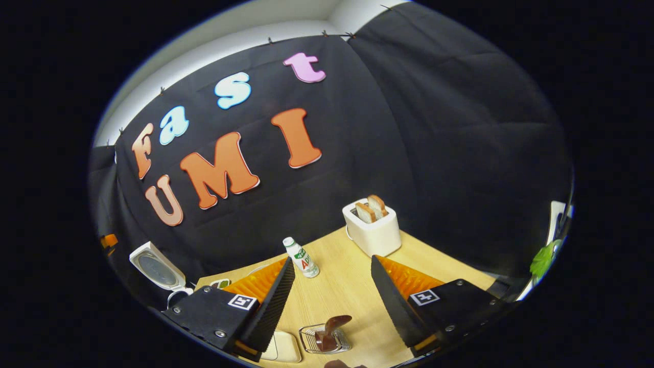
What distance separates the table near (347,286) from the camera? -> about 16.4 in
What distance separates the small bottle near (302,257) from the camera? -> about 19.1 in
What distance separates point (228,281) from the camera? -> about 23.2 in
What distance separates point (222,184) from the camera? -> about 26.8 in
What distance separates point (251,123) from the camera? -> about 26.7 in
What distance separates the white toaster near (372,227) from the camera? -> about 17.2 in
